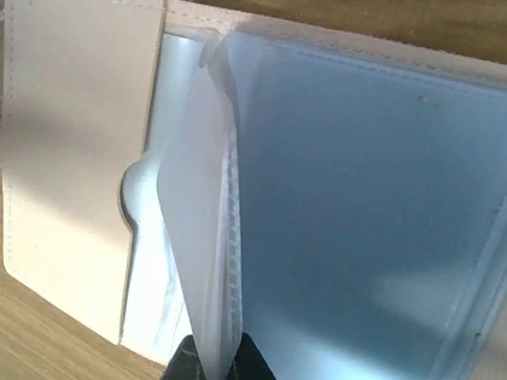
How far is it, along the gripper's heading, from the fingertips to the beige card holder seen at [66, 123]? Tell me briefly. 6.4 cm along the approach axis.
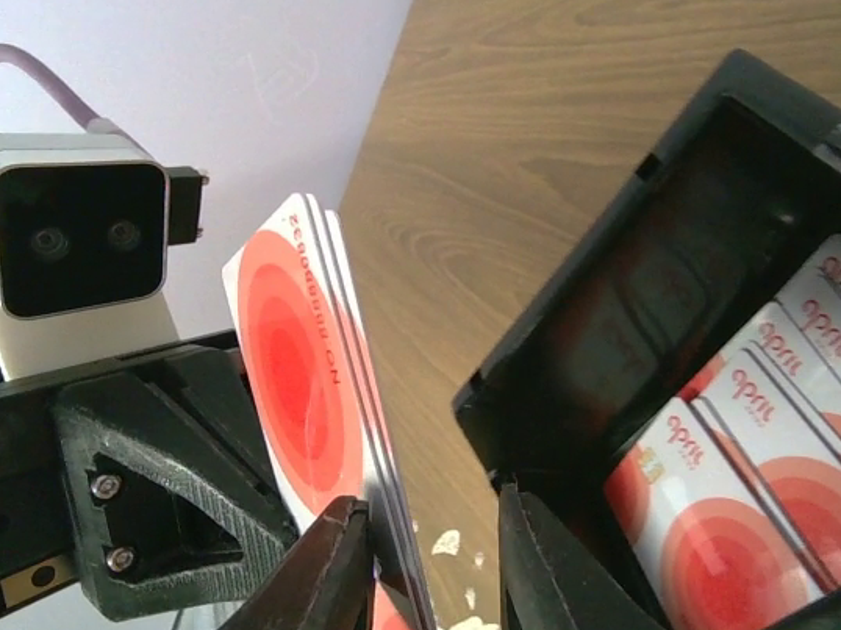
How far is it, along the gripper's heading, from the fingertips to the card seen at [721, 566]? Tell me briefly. 6.5 cm along the approach axis.
